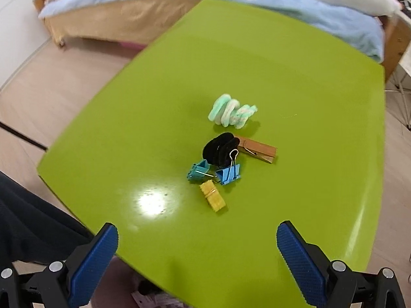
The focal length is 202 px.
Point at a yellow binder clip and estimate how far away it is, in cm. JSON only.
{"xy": [214, 199], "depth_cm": 17.9}
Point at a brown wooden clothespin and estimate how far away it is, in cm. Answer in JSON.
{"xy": [257, 149], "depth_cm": 20.2}
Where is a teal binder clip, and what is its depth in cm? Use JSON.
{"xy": [197, 172], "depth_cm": 18.9}
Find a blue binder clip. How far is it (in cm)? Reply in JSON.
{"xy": [230, 173], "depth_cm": 19.2}
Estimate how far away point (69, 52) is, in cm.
106.8
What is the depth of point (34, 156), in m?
0.759
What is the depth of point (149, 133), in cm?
23.5
